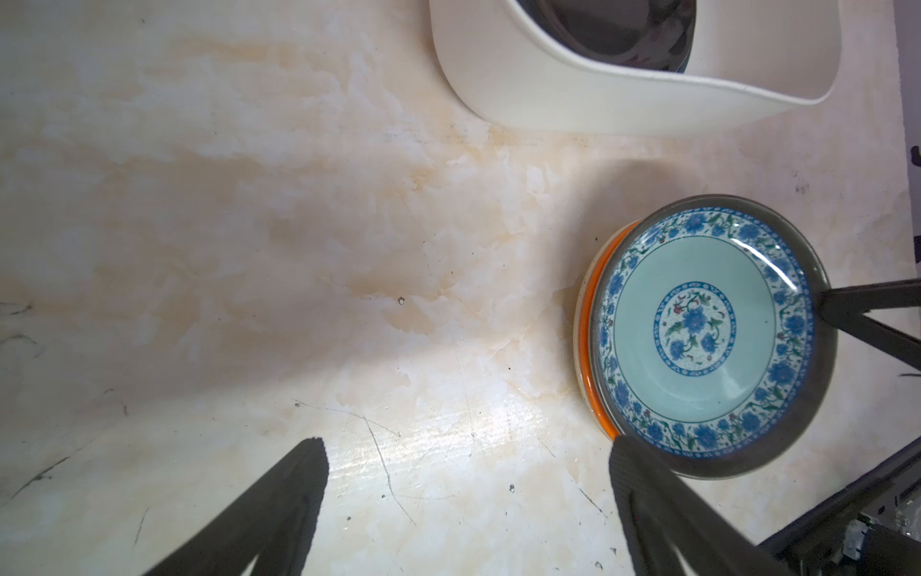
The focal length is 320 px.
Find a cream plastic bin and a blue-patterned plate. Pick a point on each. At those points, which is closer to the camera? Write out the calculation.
Cream plastic bin: at (765, 49), depth ≈ 23.5 cm
Blue-patterned plate: at (705, 337), depth ≈ 20.9 cm
Depths: 20.9 < 23.5
Closer to the camera: blue-patterned plate
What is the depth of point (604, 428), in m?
0.186
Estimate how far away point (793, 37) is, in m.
0.221
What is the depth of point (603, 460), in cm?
22.0
